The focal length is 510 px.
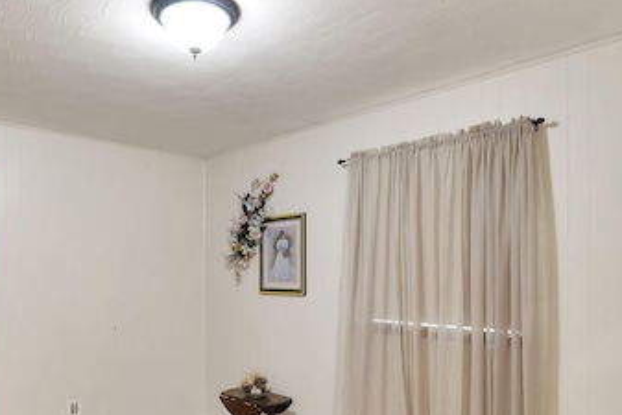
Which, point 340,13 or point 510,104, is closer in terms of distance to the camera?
point 340,13

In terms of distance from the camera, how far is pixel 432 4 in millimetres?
2207

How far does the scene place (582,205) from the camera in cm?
259

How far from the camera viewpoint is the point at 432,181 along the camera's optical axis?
3.08 meters

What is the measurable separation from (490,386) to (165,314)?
9.16ft

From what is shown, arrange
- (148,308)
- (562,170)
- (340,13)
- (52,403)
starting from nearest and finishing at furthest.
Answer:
(340,13), (562,170), (52,403), (148,308)

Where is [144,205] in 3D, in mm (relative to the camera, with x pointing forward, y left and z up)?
(4315, 1430, -2)

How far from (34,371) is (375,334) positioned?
2.48 meters

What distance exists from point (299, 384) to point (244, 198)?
1610 millimetres

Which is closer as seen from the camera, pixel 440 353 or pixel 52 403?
pixel 440 353

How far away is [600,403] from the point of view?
242 centimetres

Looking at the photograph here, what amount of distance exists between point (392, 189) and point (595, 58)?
1.20 meters

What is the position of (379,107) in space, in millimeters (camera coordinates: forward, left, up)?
(3465, -426, 618)

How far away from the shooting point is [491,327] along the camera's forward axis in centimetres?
270

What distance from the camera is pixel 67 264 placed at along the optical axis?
377cm

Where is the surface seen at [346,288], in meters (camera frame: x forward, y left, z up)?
(3.40, -0.22, -0.56)

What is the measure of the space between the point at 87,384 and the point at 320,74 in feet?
9.47

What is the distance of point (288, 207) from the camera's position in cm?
399

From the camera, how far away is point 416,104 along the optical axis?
130 inches

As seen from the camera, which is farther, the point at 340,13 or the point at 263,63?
the point at 263,63

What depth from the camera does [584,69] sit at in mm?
2657

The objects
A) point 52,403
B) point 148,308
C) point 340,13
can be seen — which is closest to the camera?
point 340,13

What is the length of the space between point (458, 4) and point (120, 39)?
4.80ft
